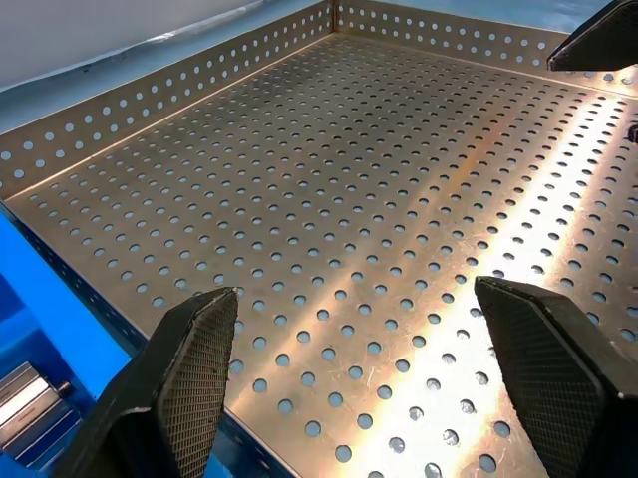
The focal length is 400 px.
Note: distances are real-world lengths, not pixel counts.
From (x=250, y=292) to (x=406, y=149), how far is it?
0.183m

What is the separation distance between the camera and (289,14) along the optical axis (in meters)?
0.449

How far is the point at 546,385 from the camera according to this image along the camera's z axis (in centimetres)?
7.2

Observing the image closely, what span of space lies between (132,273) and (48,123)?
6.29 inches

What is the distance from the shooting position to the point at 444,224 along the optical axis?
10.36 inches

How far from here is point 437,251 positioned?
246 mm

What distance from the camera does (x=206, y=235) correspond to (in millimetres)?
269

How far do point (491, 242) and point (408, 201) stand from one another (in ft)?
0.208

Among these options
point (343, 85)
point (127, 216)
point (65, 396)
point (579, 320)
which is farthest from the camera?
point (343, 85)

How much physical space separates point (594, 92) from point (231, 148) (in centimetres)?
34.7

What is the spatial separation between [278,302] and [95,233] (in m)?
0.148

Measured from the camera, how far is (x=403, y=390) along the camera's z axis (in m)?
0.183

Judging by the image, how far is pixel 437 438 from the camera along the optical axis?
6.59 inches

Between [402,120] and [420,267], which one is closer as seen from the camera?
[420,267]

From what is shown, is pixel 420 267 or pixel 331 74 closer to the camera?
pixel 420 267

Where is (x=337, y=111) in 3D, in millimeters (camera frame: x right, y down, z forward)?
(18, -125, 377)

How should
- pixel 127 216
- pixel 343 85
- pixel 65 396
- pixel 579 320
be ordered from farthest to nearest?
pixel 343 85 > pixel 127 216 > pixel 65 396 > pixel 579 320

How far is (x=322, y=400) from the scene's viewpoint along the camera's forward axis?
7.14 inches

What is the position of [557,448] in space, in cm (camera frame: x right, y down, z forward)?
(4.3, 3.7, 7.0)

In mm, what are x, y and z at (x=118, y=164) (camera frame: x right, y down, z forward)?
(-173, -66, 338)

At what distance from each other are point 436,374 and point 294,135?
243 millimetres

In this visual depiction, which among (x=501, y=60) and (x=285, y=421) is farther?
(x=501, y=60)

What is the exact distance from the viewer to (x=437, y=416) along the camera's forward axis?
6.84 inches
